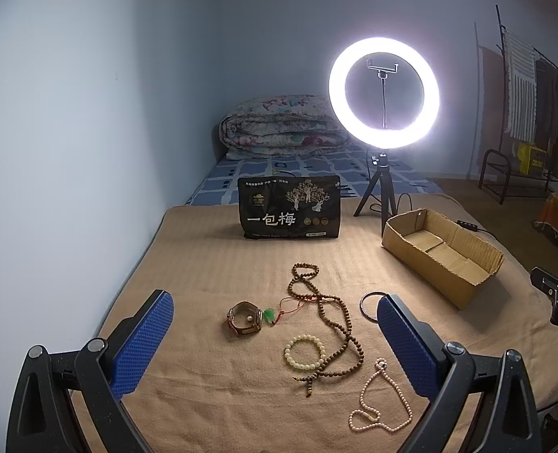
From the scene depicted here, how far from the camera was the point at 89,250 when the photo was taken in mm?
361

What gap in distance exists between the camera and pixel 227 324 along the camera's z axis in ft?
1.232

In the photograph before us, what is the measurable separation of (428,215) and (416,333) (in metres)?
0.590

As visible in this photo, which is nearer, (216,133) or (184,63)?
(184,63)

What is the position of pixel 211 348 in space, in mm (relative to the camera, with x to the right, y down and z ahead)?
(-102, 186, 336)

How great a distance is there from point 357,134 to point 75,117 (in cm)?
58.7

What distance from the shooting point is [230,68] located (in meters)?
1.423

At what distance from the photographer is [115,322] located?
357mm

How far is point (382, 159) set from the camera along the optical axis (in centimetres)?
54.0

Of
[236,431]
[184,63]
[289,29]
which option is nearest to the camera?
[236,431]

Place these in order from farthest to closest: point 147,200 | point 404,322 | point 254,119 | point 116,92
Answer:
point 254,119, point 147,200, point 116,92, point 404,322

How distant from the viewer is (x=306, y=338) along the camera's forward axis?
0.346 m

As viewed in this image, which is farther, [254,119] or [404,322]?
[254,119]

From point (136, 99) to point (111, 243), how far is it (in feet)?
1.227

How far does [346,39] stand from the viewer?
4.286 feet

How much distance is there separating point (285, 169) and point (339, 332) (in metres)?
0.859

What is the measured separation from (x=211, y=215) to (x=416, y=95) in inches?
24.97

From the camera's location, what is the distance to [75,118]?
0.303m

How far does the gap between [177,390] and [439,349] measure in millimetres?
339

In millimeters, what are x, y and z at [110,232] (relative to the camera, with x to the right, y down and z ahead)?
(-354, 14, 436)

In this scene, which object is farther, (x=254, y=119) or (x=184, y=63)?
(x=254, y=119)

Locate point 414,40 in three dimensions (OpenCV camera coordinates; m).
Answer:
(1.048, -1.410, 1.271)

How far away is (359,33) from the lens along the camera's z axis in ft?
4.203
